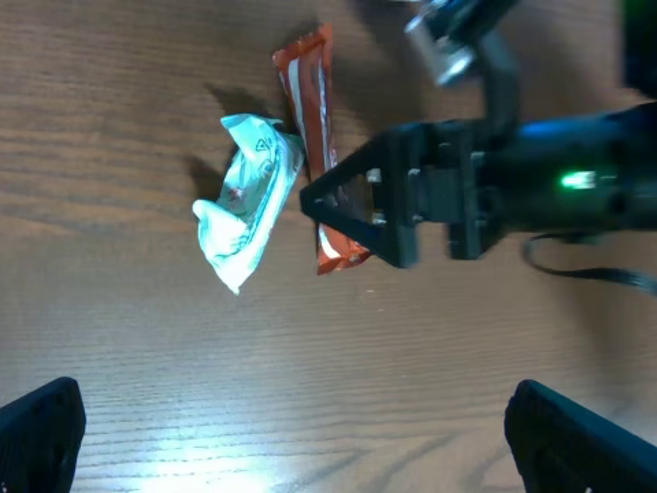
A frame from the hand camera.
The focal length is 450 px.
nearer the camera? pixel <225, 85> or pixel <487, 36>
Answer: pixel <487, 36>
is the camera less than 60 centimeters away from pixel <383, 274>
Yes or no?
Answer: Yes.
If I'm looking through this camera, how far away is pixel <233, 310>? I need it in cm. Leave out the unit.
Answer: 32.5
